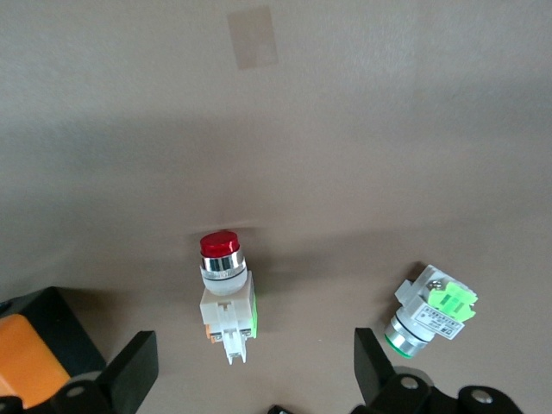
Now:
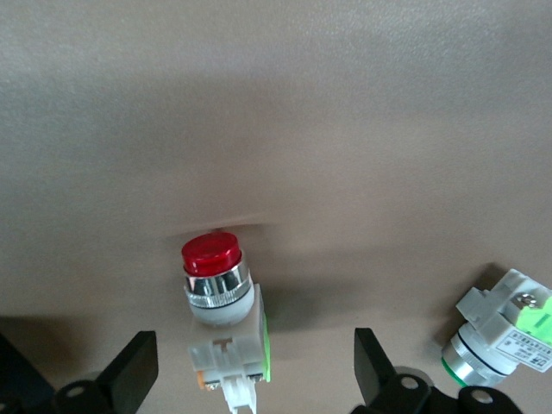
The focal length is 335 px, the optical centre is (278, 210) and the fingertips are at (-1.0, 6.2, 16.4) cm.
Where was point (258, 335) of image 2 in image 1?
[248, 300]
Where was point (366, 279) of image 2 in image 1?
[328, 269]
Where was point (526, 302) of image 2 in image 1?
[435, 286]
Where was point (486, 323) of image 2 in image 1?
[411, 302]
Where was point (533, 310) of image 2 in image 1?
[438, 291]
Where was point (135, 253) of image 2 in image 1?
[166, 244]
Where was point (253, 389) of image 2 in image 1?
[243, 343]
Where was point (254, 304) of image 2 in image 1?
[247, 281]
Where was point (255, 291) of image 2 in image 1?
[248, 273]
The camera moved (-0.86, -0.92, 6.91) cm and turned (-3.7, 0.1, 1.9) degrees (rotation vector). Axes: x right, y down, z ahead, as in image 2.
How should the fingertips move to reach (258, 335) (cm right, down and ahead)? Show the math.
Same point in image 1: (248, 300)
Lens distortion: small
Corrected for the turn = (248, 300) rotated by (3.7, -0.1, -1.9) degrees = (250, 278)
Parallax in y = 278 − 335 = -57 px
Pixels from centre = 278 − 210 = 68 px
Depth = (focal length × move down − pixels from centre × move ahead) / parallax = (335 × (-0.92) − 68 × 6.91) / (-57) = (-308.2 − 469.88) / (-57) = -778.08 / (-57) = 13.7 cm
Right of the camera = (x − centre x) × depth / focal length = (258 − 278) × 13.7 / 335 = -0.8 cm
Down from the camera = (y − centre y) × depth / focal length = (335 − 210) × 13.7 / 335 = 5.1 cm
From the fingertips = (right, down, depth) − fingertips = (-0.8, 5.1, 13.7) − (-1.0, 6.2, 16.4) = (0.2, -1.1, -2.7) cm
Is that point where the fingertips would close? maybe
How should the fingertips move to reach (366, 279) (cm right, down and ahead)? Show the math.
Same point in image 1: (328, 269)
Lens distortion: small
Corrected for the turn = (328, 269) rotated by (3.7, -0.1, -1.9) degrees = (329, 245)
Parallax in x = 329 − 366 = -37 px
Pixels from centre = 329 − 278 = 51 px
Depth = (focal length × move right − pixels from centre × move ahead) / parallax = (335 × (-0.86) − 51 × 6.91) / (-37) = (-288.1 − 352.41) / (-37) = -640.51 / (-37) = 17.3 cm
Right of the camera = (x − centre x) × depth / focal length = (366 − 278) × 17.3 / 335 = 4.5 cm
Down from the camera = (y − centre y) × depth / focal length = (279 − 210) × 17.3 / 335 = 3.6 cm
From the fingertips = (right, down, depth) − fingertips = (4.5, 3.6, 17.3) − (-1.0, 6.2, 16.4) = (5.5, -2.6, 0.9) cm
Is that point where the fingertips would close? no
